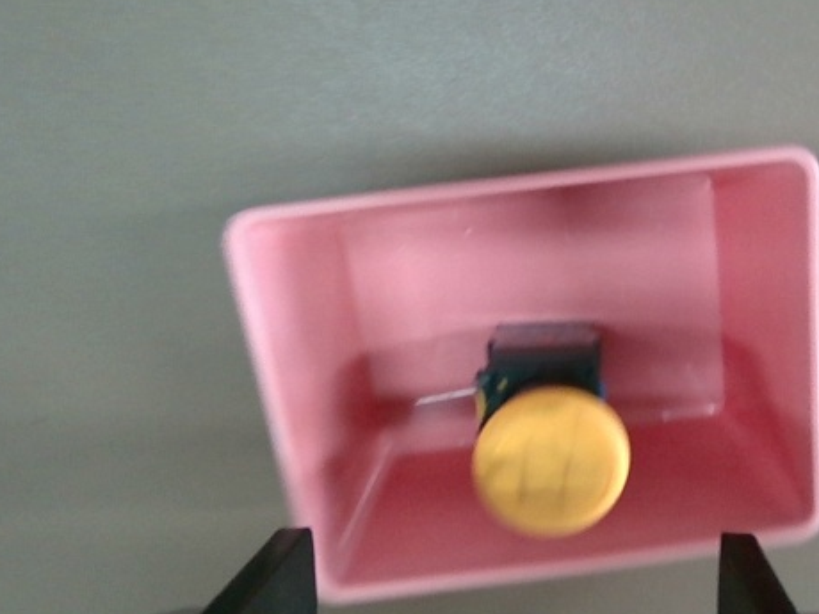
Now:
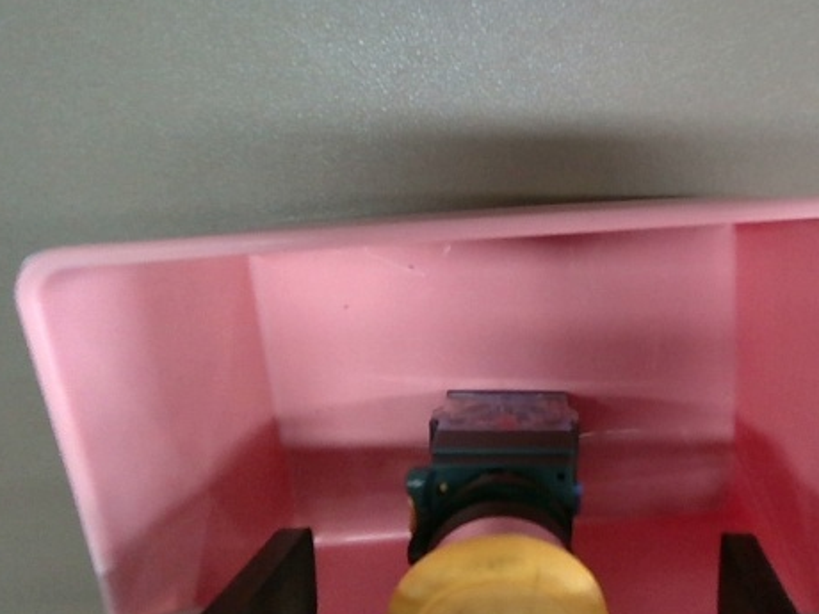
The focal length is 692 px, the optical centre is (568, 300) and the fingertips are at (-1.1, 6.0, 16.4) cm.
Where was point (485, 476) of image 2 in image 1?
[532, 373]
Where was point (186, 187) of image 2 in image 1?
[295, 176]
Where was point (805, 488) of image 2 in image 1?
[771, 381]
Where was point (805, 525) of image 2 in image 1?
[773, 411]
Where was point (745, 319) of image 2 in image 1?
[722, 256]
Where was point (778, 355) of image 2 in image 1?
[747, 280]
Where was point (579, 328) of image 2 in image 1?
[596, 270]
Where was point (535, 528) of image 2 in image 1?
[574, 390]
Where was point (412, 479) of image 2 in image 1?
[481, 377]
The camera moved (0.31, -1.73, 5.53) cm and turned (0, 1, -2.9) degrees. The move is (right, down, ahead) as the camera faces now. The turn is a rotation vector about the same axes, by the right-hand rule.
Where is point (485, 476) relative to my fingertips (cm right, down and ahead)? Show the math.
Same point in image 1: (532, 373)
Lens distortion: small
Corrected for the turn = (532, 373) rotated by (0, -1, 2.9) degrees = (516, 371)
Shift in y = 371 − 476 = -105 px
Pixels from centre = 371 − 300 = 71 px
Depth = (focal length × move down − pixels from centre × move ahead) / shift = (692 × (-1.73) − 71 × 5.53) / (-105) = (-1197.16 − 392.63) / (-105) = -1589.79 / (-105) = 15.1 cm
Right of the camera = (x − centre x) × depth / focal length = (485 − 568) × 15.1 / 692 = -1.8 cm
Down from the camera = (y − centre y) × depth / focal length = (476 − 300) × 15.1 / 692 = 3.8 cm
From the fingertips = (right, down, depth) − fingertips = (-1.8, 3.8, 15.1) − (-1.1, 6.0, 16.4) = (-0.7, -2.2, -1.3) cm
Would the fingertips close on that exact spot? no
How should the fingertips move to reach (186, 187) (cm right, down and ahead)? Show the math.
Same point in image 1: (295, 176)
Lens distortion: small
Corrected for the turn = (295, 176) rotated by (0, -1, 2.9) degrees = (288, 161)
Shift in x = 288 − 186 = 102 px
Pixels from centre = 288 − 568 = -280 px
Depth = (focal length × move right − pixels from centre × move ahead) / shift = (692 × 0.31 − (-280) × 5.53) / 102 = (214.52 − (-1548.4)) / 102 = 1762.92 / 102 = 17.3 cm
Right of the camera ≈ -9.7 cm
Down from the camera ≈ -2.8 cm
From the fingertips = (right, down, depth) − fingertips = (-9.7, -2.8, 17.3) − (-1.1, 6.0, 16.4) = (-8.6, -8.8, 0.9) cm
Would the fingertips close on that exact spot? no
